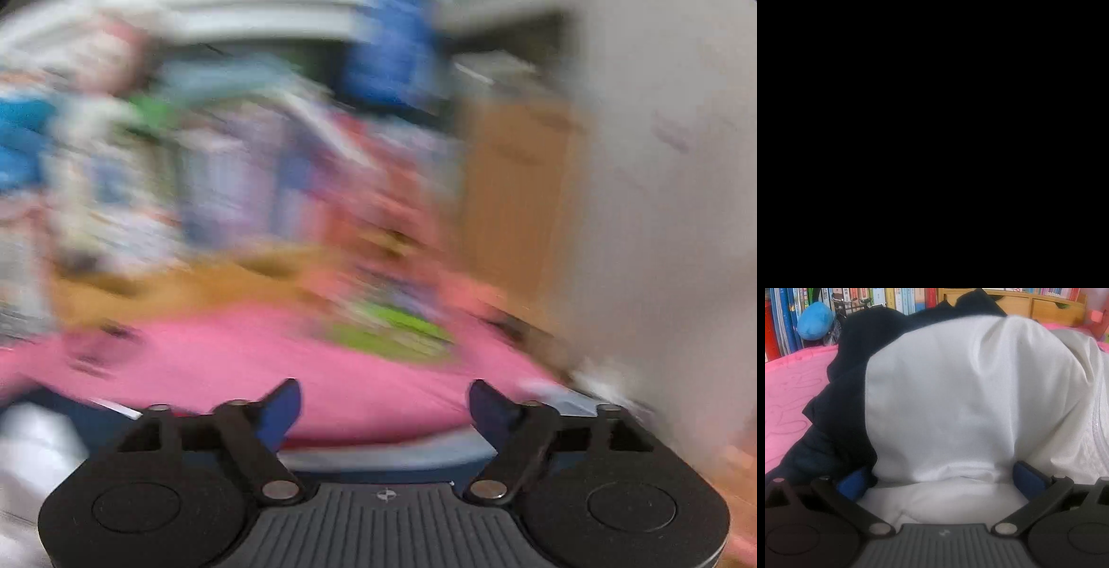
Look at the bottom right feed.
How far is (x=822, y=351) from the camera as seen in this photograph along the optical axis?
352 millimetres

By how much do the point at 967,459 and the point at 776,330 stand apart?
17.43 inches

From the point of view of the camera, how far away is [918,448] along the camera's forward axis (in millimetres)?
120

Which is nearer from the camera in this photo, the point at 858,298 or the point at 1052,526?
the point at 1052,526

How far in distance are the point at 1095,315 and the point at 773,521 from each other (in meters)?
0.69

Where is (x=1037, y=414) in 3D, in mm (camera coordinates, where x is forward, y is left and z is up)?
(119, -60, 7)

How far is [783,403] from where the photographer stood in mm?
231

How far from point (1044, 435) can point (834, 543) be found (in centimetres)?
12.4

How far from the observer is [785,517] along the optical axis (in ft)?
0.19

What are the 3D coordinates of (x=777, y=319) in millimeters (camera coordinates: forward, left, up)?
(303, 321, 206)

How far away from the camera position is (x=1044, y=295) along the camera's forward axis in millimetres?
458

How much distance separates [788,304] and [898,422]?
1.337 feet

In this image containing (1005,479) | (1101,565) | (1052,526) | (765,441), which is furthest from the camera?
(765,441)

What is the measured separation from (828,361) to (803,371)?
0.05 metres

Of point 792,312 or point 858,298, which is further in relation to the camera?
point 858,298

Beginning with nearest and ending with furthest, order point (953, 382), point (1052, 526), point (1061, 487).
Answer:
point (1052, 526) → point (1061, 487) → point (953, 382)

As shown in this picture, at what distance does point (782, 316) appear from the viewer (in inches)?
12.03

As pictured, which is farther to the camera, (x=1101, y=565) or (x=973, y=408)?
(x=973, y=408)

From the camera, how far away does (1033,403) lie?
0.12 m

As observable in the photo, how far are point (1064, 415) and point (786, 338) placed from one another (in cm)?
47.8

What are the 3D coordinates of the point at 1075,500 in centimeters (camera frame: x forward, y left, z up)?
(7.7, -6.0, -3.3)

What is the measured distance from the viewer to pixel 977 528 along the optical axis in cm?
6.2

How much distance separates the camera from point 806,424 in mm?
201
